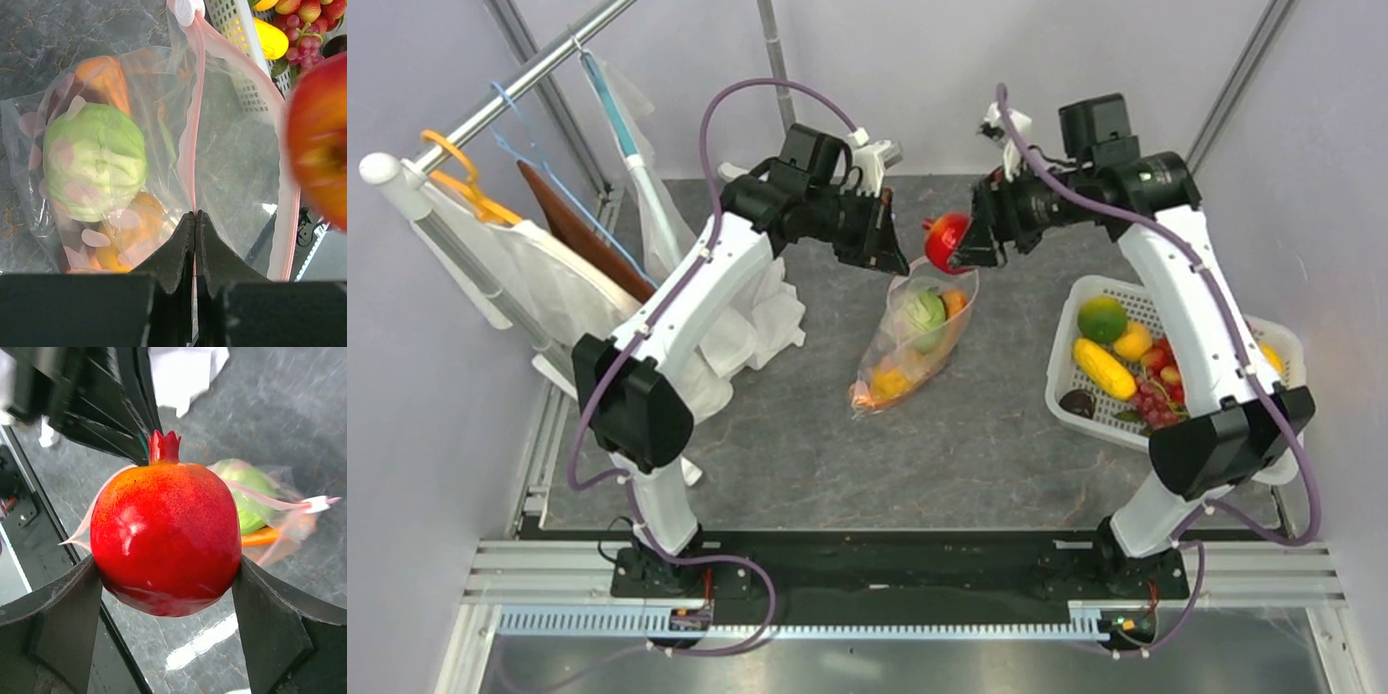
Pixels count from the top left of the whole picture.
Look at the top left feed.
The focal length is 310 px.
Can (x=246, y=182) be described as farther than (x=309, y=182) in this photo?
Yes

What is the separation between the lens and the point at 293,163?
10.6cm

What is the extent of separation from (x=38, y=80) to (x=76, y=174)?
0.540 ft

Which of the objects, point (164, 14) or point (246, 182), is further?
point (246, 182)

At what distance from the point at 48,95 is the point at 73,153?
0.475ft

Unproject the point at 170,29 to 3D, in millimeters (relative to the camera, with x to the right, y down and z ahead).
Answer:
(-4, -180, 392)

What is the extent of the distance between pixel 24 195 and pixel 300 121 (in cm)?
31.1

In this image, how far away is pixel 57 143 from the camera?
235 mm

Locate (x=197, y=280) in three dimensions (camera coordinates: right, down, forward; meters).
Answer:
(0.006, 0.027, 0.078)

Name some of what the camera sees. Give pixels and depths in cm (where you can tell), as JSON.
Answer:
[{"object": "pink zipper", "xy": [196, 108]}, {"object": "cabbage", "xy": [93, 159], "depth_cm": 23.1}]

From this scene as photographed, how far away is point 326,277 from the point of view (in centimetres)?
61.3

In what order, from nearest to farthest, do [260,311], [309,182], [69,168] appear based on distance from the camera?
[260,311] → [309,182] → [69,168]

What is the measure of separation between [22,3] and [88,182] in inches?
8.83

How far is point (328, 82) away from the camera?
99 millimetres

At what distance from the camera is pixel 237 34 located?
0.383 m

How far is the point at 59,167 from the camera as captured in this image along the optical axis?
0.232 metres

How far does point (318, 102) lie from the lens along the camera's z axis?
0.099 m

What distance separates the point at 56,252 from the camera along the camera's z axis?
0.353 m
